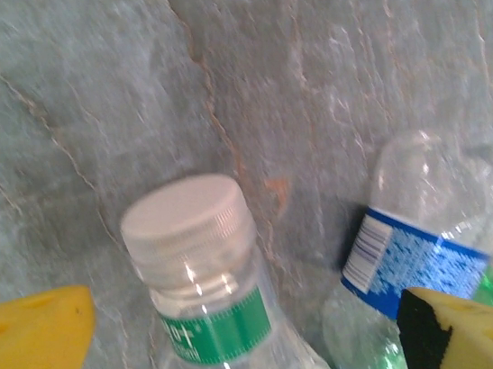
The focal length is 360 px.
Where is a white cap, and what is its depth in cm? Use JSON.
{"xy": [187, 231], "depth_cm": 9.6}
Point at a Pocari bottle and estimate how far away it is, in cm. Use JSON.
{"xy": [445, 200], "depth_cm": 15.3}
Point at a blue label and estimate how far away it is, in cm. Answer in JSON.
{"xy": [396, 256], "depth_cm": 15.7}
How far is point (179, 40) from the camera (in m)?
0.131
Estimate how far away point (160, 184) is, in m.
0.138
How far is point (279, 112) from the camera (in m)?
0.158
